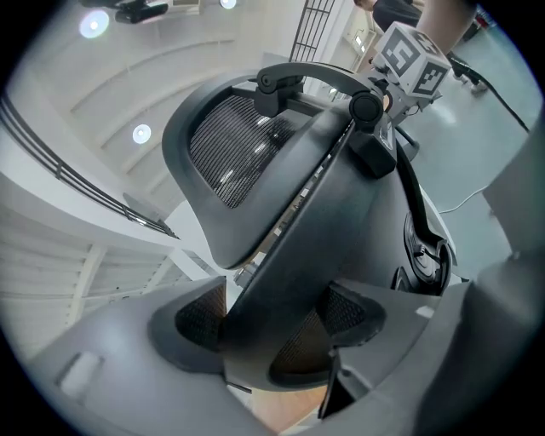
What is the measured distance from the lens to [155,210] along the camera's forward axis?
368.4 cm

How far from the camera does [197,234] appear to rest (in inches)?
121.04

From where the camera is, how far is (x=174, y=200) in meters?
5.655

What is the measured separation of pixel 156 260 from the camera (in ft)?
6.873

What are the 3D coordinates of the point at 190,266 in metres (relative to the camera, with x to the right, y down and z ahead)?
(-1.585, 0.983, 2.147)

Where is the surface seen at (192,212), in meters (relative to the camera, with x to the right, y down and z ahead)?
(-2.221, -0.083, 3.221)

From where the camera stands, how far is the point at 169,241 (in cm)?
220.2

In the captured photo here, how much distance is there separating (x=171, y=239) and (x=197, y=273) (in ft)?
3.275

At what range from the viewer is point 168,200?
5.301 meters

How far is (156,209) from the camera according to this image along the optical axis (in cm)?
370.4

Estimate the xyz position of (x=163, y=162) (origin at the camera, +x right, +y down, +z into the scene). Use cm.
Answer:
(-443.6, -216.8, 406.8)

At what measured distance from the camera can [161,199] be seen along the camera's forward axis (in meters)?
4.925

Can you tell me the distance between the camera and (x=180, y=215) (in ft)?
10.362
